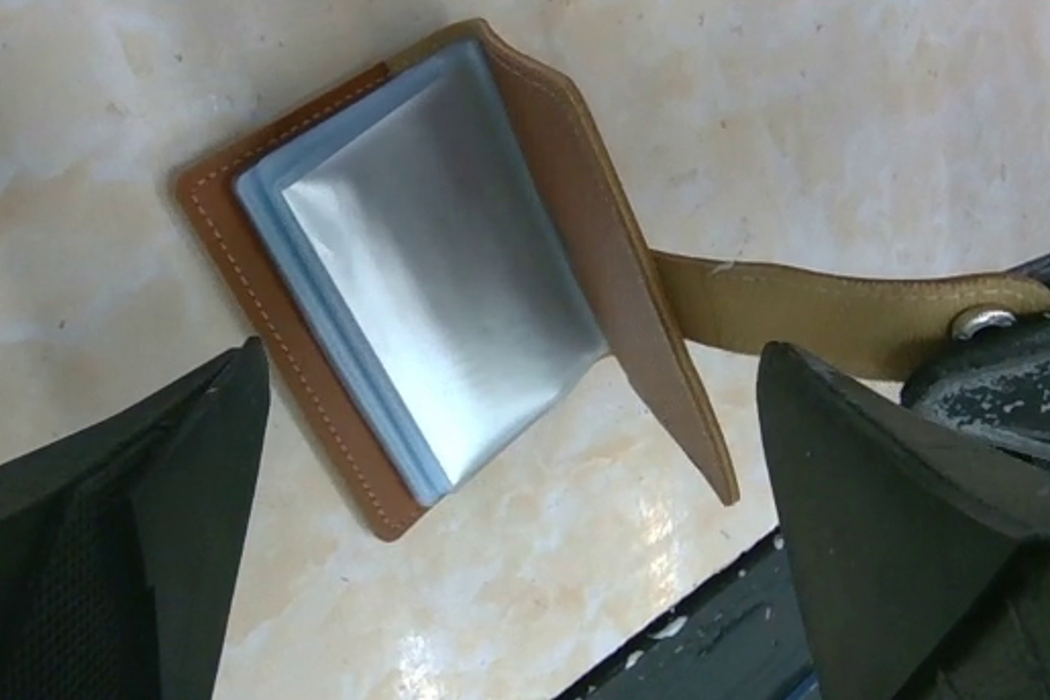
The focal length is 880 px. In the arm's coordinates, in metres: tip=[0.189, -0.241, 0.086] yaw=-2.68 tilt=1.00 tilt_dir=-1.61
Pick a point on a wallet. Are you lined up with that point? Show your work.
Wallet: pixel (416, 229)
Spot straight below the gripper: (340, 327)
Error right in the picture: about 0.019 m
Error up in the picture: about 0.022 m
Picture right, in the arm's axes = (cos(yaw), sin(yaw)) = (cos(-2.68), sin(-2.68)) = (-0.895, -0.445)
Picture up, in the arm's axes = (-sin(yaw), cos(yaw)) = (0.445, -0.895)
Move = error right * picture right + error up * picture up = 0.019 * (-0.895, -0.445) + 0.022 * (0.445, -0.895) = (-0.007, -0.028) m
New position = tip + move = (0.189, -0.241) + (-0.007, -0.028) = (0.182, -0.269) m
Length of the move = sqrt((-0.007)^2 + (-0.028)^2) = 0.029 m
Lined up (within 0.02 m)? 0.029 >= 0.02, so no
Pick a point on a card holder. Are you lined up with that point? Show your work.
Card holder: pixel (661, 296)
Spot straight below the gripper: (340, 327)
Error right in the picture: about 0.033 m
Error up in the picture: about 0.009 m
Picture right, in the arm's axes = (cos(yaw), sin(yaw)) = (cos(-2.68), sin(-2.68)) = (-0.895, -0.445)
Picture up, in the arm's axes = (-sin(yaw), cos(yaw)) = (0.445, -0.895)
Move = error right * picture right + error up * picture up = 0.033 * (-0.895, -0.445) + 0.009 * (0.445, -0.895) = (-0.026, -0.023) m
New position = tip + move = (0.189, -0.241) + (-0.026, -0.023) = (0.163, -0.264) m
Length of the move = sqrt((-0.026)^2 + (-0.023)^2) = 0.035 m
Lined up (within 0.02 m)? 0.035 >= 0.02, so no
